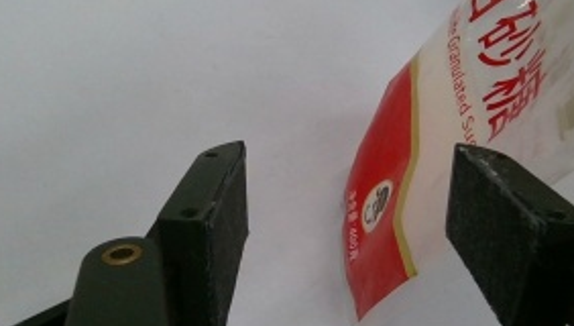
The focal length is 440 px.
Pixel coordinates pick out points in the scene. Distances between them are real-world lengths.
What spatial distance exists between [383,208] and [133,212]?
10.4 centimetres

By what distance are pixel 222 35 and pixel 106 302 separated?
0.217m

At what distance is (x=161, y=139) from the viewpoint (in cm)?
21.1

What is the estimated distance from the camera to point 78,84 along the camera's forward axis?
0.218 metres

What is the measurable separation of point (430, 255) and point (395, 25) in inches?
8.69

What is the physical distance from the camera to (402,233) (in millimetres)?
145

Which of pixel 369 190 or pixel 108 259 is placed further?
pixel 369 190

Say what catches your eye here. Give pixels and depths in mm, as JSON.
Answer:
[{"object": "pouch", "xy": [503, 58], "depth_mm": 134}]

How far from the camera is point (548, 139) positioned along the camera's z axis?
0.086 metres

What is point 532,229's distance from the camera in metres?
0.069

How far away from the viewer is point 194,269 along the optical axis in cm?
7.7

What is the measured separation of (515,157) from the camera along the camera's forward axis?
0.094 m

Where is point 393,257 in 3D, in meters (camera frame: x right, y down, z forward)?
(0.036, 0.032, 0.145)

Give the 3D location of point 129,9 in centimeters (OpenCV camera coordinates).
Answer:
(-8.8, -8.6, 25.3)

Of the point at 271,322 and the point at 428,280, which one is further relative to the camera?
the point at 428,280

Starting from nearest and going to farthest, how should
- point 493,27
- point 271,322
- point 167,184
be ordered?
point 493,27 < point 271,322 < point 167,184

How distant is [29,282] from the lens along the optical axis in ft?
0.542

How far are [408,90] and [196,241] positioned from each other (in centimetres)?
13.0
